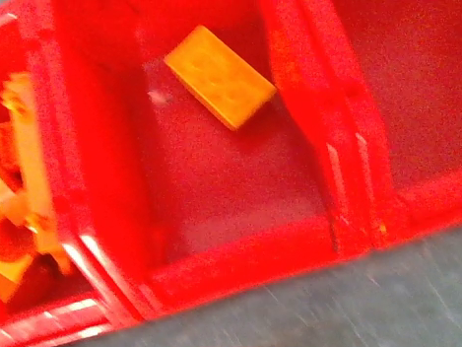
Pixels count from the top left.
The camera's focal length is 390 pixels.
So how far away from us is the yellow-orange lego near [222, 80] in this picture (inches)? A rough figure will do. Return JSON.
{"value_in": 9}

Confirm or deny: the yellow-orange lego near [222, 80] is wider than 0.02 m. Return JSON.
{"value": true}

